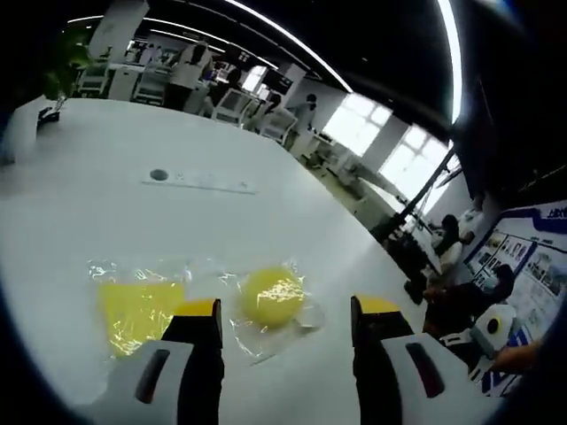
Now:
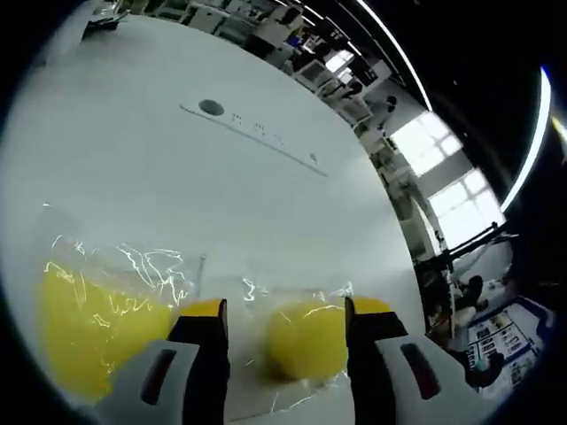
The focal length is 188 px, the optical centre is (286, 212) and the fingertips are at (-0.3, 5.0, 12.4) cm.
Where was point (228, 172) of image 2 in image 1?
[188, 216]
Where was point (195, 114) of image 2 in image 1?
[151, 183]
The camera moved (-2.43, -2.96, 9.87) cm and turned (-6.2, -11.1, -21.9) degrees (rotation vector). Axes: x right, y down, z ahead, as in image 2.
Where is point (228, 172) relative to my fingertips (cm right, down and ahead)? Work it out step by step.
Same point in image 1: (188, 216)
Lens distortion: too large to triangulate
Depth by eye: about 20.0 cm
Right of the camera: about -6.6 cm
Down from the camera: about -4.6 cm
From the fingertips = (right, down, depth) - fingertips = (-6.6, -4.6, 20.0) - (-0.3, 5.0, 12.4) = (-6.3, -9.6, 7.6) cm
Would closing now pinch that exact spot? no
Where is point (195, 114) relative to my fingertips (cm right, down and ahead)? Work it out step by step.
Same point in image 1: (151, 183)
Lens distortion: too large to triangulate
Depth by eye: about 20.6 cm
Right of the camera: about -12.3 cm
Down from the camera: about -13.2 cm
From the fingertips = (right, down, depth) - fingertips = (-12.3, -13.2, 20.6) - (-0.3, 5.0, 12.4) = (-12.0, -18.2, 8.2) cm
Would closing now pinch that exact spot? no
